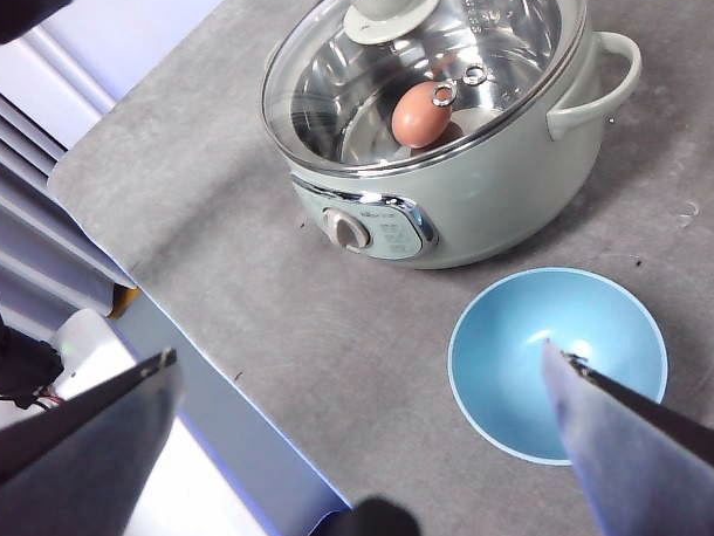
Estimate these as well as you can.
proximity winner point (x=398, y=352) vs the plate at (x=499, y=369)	the plate at (x=499, y=369)
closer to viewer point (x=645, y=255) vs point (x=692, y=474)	point (x=692, y=474)
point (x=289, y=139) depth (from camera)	39.2 cm
